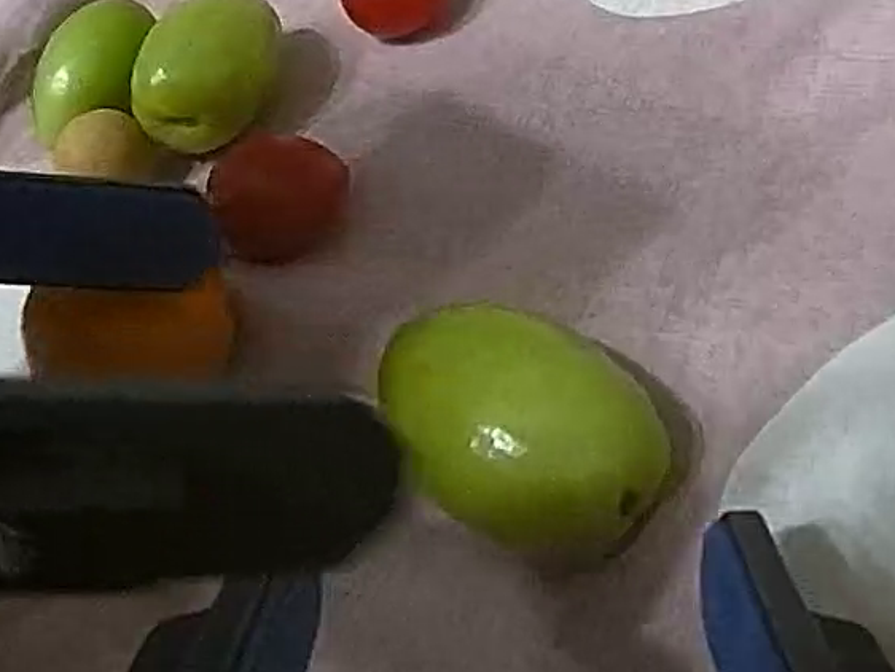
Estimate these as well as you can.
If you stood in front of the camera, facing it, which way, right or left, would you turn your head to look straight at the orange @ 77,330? Right.
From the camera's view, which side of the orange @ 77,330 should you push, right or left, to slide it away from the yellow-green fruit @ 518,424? Right.
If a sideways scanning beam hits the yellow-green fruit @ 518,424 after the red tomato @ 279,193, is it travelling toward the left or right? Right.
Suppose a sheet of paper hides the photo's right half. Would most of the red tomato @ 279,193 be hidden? No.
